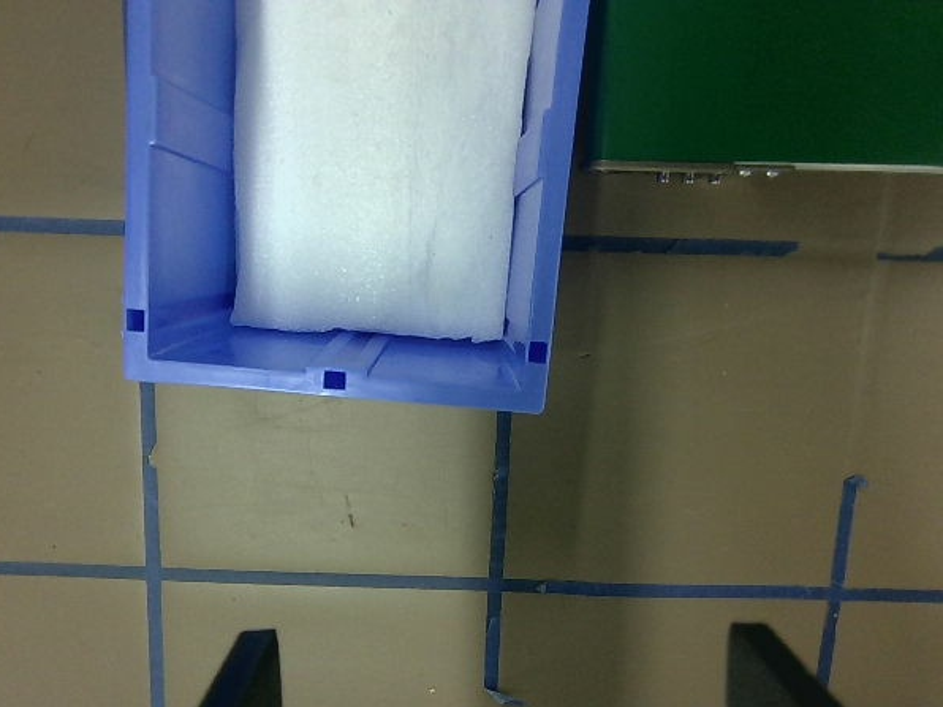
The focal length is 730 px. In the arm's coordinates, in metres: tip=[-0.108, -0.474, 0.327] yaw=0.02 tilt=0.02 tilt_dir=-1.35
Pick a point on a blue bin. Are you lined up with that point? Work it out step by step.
Blue bin: at (181, 339)
Where the gripper would land: (460, 398)
Gap right in the image: about -0.148 m
Gap up in the image: about 0.051 m
Image right, in the arm's axes = (cos(yaw), sin(yaw)) = (cos(0.02), sin(0.02)) = (1.000, 0.020)
Image up, in the arm's axes = (-sin(yaw), cos(yaw)) = (-0.020, 1.000)
Move = gap right * image right + gap up * image up = -0.148 * (1.000, 0.020) + 0.051 * (-0.020, 1.000) = (-0.149, 0.048) m
New position = tip + move = (-0.108, -0.474) + (-0.149, 0.048) = (-0.257, -0.426) m
Distance to move = sqrt((-0.149)^2 + 0.048^2) = 0.157 m
Lined up (within 0.02 m)? 0.157 >= 0.02, so no
